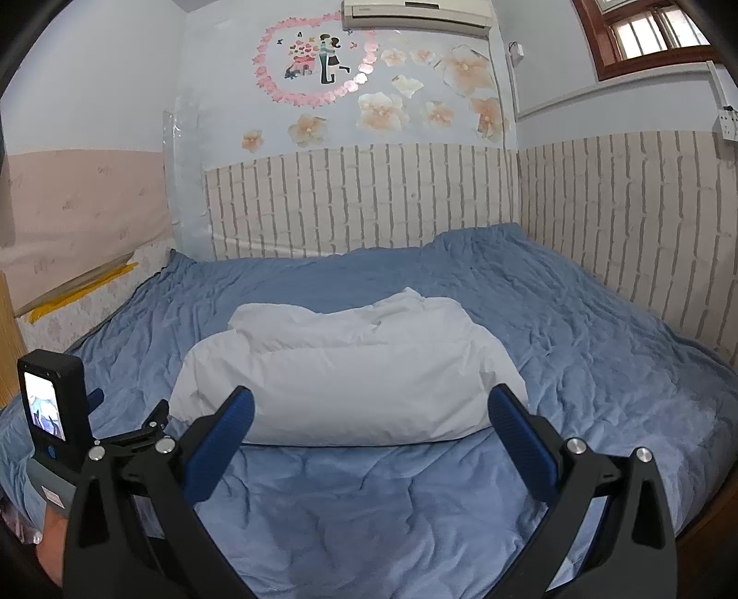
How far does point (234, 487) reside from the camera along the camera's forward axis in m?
0.289

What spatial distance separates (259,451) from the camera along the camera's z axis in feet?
1.210

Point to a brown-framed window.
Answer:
[645,32]

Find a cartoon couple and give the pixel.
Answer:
(332, 57)

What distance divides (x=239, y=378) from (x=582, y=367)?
63.1 cm

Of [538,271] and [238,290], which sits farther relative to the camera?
[238,290]

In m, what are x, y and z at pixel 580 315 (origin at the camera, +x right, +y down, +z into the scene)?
(0.618, 0.036, 0.663)

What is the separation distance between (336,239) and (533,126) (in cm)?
132.5

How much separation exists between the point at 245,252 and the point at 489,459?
1.669 m

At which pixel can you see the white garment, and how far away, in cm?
(351, 369), 33.5 cm

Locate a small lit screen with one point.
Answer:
[43, 406]

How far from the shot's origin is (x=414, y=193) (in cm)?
150.3

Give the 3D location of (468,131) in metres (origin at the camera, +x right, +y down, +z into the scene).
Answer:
(0.584, -0.987, 1.356)

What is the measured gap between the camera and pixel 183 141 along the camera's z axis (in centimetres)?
131.9

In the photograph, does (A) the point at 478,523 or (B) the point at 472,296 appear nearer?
(A) the point at 478,523

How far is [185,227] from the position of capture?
152.7 cm

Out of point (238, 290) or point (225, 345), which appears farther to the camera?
point (238, 290)

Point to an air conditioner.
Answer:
[414,12]

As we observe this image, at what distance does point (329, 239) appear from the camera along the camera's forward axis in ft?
5.239

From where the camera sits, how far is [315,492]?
30.1 cm

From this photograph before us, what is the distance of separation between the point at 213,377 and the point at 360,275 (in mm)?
897

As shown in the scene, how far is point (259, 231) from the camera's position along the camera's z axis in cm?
157.4
